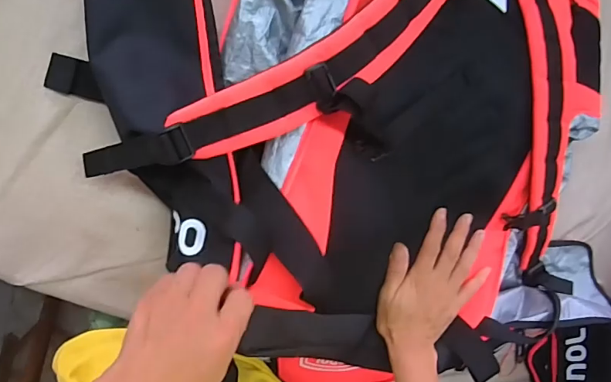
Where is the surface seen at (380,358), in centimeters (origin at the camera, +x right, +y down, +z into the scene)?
(9.8, 20.4, 55.8)

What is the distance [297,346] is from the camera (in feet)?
1.577

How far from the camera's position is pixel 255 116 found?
0.395 m

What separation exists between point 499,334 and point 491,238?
0.127 meters

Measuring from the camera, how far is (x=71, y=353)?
1.514ft

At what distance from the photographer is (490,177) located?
0.550 m

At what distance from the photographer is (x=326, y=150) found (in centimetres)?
43.0

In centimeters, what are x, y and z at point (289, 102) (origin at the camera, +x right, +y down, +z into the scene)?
(-1.3, -7.4, 39.7)

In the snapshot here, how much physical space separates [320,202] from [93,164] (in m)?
0.221

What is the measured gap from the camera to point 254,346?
436mm

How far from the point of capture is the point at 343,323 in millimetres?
515

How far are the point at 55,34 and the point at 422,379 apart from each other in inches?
21.72

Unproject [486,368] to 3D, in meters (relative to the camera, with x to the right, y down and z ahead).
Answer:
(0.247, 0.223, 0.561)

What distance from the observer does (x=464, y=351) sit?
1.852 ft

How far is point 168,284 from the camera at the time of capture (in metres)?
0.351
